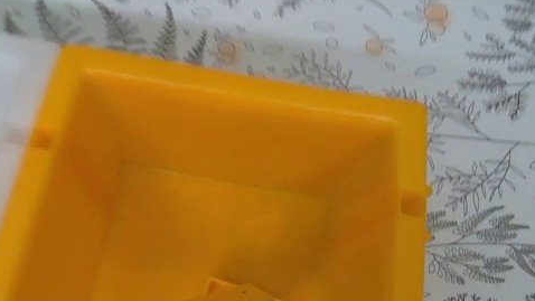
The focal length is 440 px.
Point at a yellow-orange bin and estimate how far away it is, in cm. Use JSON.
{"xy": [171, 175], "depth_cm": 20.7}
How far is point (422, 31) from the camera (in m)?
0.235
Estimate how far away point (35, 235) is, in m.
0.125
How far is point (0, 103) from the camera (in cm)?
16.5
